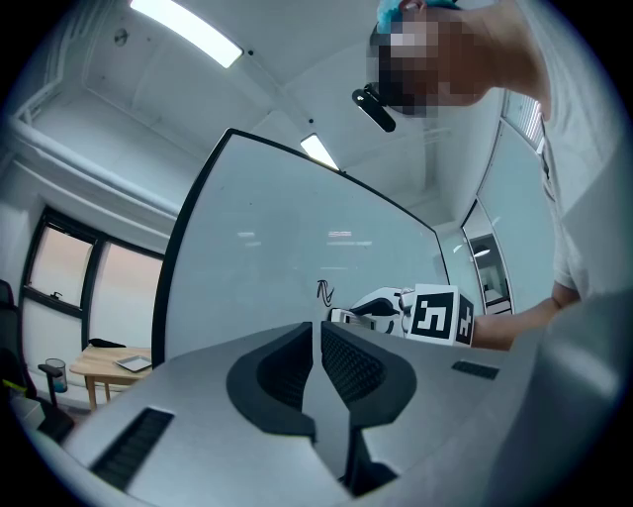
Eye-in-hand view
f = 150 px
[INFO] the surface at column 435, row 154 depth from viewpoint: 1929 millimetres
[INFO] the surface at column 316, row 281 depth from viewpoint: 291 millimetres
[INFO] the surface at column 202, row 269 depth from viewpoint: 196 millimetres
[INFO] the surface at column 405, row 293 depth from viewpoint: 189 millimetres
